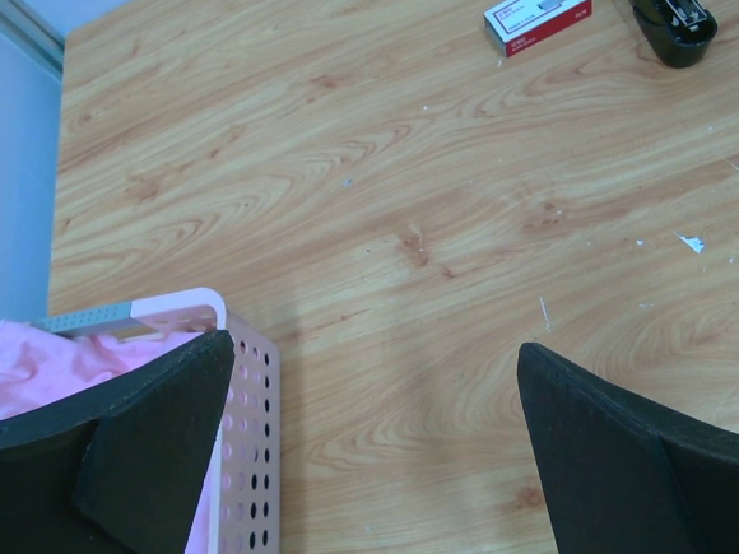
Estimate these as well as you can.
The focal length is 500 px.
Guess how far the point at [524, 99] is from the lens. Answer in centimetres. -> 35.9 cm
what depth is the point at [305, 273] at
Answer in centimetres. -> 36.4 cm
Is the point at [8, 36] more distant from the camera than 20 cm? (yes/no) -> yes
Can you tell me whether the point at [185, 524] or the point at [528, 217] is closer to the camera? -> the point at [185, 524]
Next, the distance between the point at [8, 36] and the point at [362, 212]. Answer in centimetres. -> 47.6 cm
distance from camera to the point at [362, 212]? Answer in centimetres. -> 36.8 cm
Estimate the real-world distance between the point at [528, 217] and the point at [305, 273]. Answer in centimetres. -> 16.0 cm
